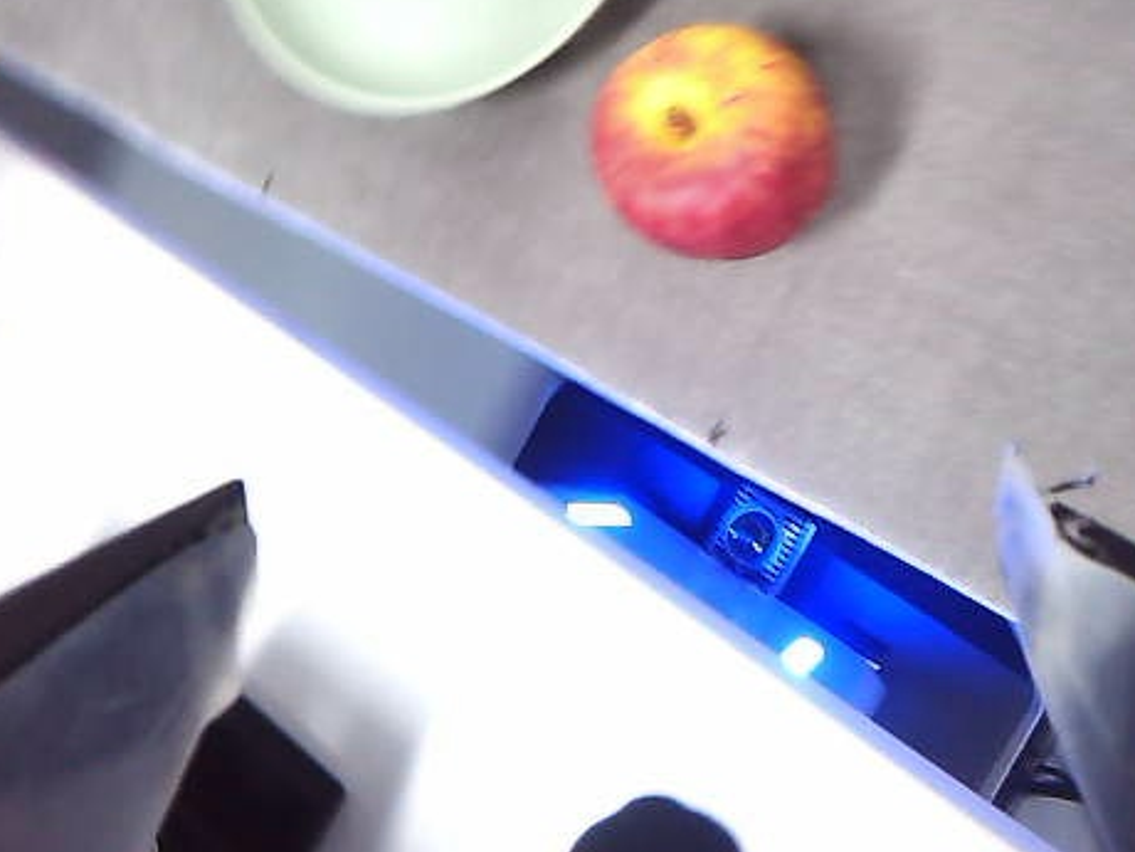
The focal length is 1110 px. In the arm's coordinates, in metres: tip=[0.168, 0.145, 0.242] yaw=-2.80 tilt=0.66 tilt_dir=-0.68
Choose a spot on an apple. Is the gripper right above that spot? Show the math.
Apple: pixel (711, 119)
Where the gripper would land: (909, 503)
Gap right in the picture ≈ -0.041 m
Gap up in the picture ≈ 0.108 m
Picture right, in the arm's axes = (cos(yaw), sin(yaw)) = (cos(-2.80), sin(-2.80)) = (-0.942, -0.335)
Picture up, in the arm's axes = (-sin(yaw), cos(yaw)) = (0.335, -0.942)
Move = gap right × picture right + gap up × picture up = -0.041 × (-0.942, -0.335) + 0.108 × (0.335, -0.942) = (0.075, -0.088) m
Goal = tip + move = (0.168, 0.145) + (0.075, -0.088) = (0.243, 0.057) m
Length of the move = √(0.075² + (-0.088)²) = 0.116 m
Lined up (within 0.02 m)? 0.116 ≥ 0.02, so no
